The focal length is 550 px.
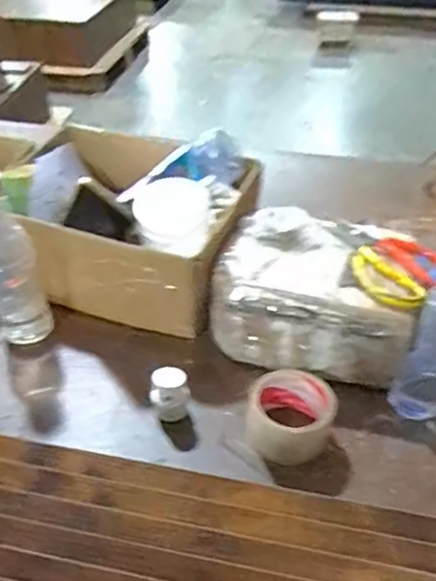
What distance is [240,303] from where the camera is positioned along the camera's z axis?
0.648m

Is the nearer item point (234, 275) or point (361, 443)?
point (361, 443)

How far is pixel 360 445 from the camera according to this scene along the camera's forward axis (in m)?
0.586

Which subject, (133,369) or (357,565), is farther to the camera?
(133,369)

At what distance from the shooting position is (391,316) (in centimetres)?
60.2

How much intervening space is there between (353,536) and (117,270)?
0.425 metres

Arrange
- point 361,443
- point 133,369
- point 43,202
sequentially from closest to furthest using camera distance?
1. point 361,443
2. point 133,369
3. point 43,202

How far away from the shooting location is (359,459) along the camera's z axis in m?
0.575

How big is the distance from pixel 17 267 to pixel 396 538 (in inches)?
19.46

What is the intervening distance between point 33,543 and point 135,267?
36.1 centimetres

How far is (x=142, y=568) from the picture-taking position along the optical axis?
1.365 feet

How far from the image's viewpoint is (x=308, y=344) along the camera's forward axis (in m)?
0.643

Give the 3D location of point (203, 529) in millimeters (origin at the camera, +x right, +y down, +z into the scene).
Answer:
(-12, 207, 449)

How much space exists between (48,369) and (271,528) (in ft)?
1.181

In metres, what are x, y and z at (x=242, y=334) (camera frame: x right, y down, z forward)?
(0.028, 0.055, 0.659)

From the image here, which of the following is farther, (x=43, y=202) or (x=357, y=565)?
(x=43, y=202)

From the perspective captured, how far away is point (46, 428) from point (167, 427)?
0.139 metres

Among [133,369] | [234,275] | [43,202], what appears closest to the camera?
[234,275]

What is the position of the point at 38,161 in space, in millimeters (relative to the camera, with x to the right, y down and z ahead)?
(-247, -167, 812)

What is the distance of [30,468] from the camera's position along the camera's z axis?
491 mm

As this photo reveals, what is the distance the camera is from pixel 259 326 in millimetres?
643

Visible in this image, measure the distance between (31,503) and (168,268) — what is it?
324 millimetres

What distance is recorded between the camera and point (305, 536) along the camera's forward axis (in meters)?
0.445
